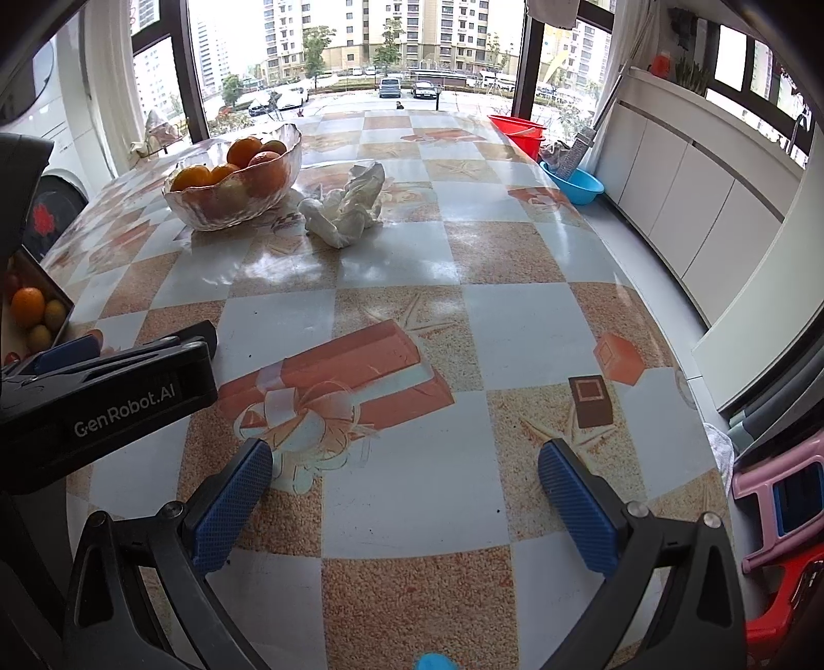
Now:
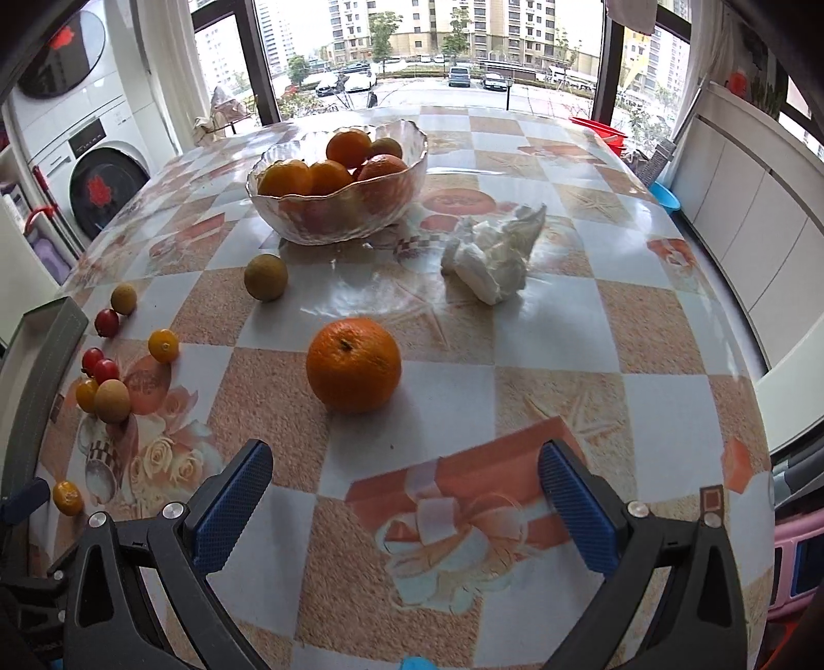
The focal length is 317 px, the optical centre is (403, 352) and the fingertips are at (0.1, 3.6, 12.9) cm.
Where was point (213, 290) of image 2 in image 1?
[136, 275]
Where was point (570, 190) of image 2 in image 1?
[439, 163]
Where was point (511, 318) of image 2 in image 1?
[356, 255]
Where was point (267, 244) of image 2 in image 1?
[180, 236]
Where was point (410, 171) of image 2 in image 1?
[279, 159]
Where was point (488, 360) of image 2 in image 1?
[331, 286]
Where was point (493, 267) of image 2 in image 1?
[338, 219]
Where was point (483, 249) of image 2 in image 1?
[329, 205]
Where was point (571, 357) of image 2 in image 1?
[408, 276]
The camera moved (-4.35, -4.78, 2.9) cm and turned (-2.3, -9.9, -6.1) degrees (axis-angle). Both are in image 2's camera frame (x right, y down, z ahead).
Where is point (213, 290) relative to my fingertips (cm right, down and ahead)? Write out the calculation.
In image 1: (136, 275)
Lens distortion: too large to triangulate
Depth ≈ 18.1 cm
Right of the camera ≈ -12.6 cm
Down from the camera ≈ -4.1 cm
From the fingertips = (right, down, depth) - fingertips = (-12.6, -4.1, 18.1) - (0.1, 3.6, 12.9) = (-12.7, -7.7, 5.2) cm
Between the fingers? no
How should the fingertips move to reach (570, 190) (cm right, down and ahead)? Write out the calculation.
In image 1: (439, 163)
Lens distortion: too large to triangulate
Depth ≈ 21.7 cm
Right of the camera ≈ 14.2 cm
Down from the camera ≈ -13.7 cm
From the fingertips = (right, down, depth) - fingertips = (14.2, -13.7, 21.7) - (0.1, 3.6, 12.9) = (14.1, -17.3, 8.8) cm
Between the fingers? no
